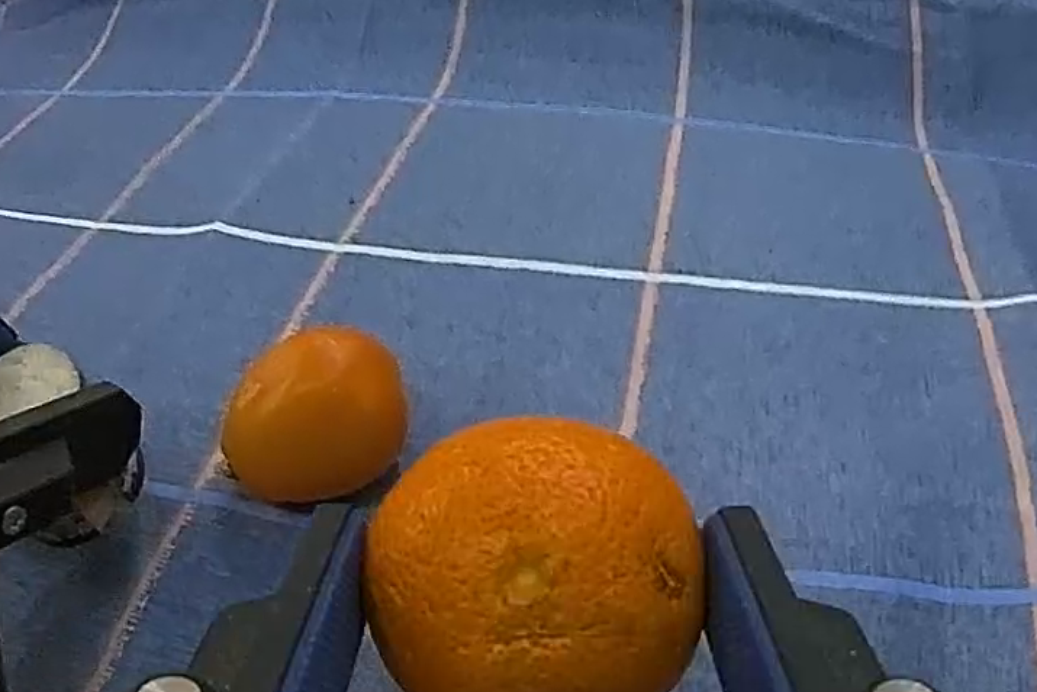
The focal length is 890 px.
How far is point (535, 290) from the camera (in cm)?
23.3
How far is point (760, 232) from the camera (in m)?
0.250
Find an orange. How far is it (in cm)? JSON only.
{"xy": [530, 557], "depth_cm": 10.2}
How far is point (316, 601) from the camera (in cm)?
9.6
